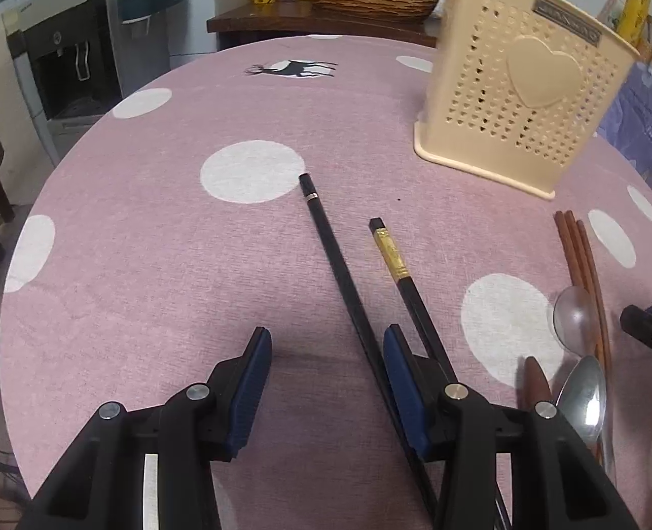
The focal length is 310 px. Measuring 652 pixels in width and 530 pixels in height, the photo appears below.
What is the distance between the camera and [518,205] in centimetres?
20.2

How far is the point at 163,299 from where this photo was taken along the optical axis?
0.139 metres

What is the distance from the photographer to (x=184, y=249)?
0.157 metres

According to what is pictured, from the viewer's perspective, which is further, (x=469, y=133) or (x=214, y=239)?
(x=469, y=133)

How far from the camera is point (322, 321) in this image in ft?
0.461

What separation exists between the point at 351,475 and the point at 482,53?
9.18 inches

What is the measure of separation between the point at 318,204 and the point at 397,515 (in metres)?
0.164

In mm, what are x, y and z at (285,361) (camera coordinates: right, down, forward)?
(-17, 41, 128)

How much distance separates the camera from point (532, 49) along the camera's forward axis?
0.408ft

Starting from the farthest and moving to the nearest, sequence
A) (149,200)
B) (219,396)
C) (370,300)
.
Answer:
1. (149,200)
2. (370,300)
3. (219,396)

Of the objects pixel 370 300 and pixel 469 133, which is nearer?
pixel 370 300

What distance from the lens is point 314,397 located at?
0.120 m

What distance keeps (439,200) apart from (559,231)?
105mm

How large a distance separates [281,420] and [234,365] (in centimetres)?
4.0

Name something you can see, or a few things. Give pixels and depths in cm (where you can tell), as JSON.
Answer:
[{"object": "cream perforated utensil basket", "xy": [520, 106], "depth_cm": 16.2}, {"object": "water dispenser", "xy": [69, 56]}, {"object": "metal spoon", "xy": [581, 400]}]

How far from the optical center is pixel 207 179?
0.190 metres

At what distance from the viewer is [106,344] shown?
0.121 m

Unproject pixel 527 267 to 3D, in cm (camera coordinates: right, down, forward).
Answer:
(12.8, 0.2, 16.8)
